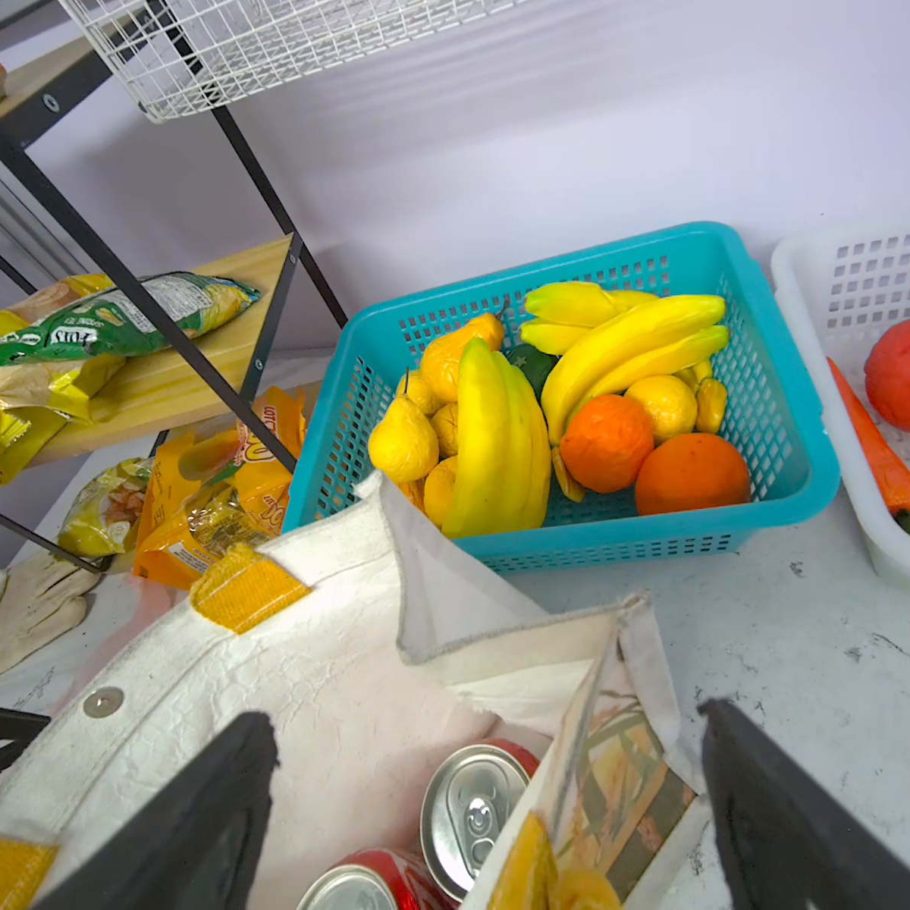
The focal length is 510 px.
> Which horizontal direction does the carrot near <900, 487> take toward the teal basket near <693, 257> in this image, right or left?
left
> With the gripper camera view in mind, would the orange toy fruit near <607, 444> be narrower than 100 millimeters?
Yes.
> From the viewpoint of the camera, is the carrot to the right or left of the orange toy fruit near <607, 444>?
right
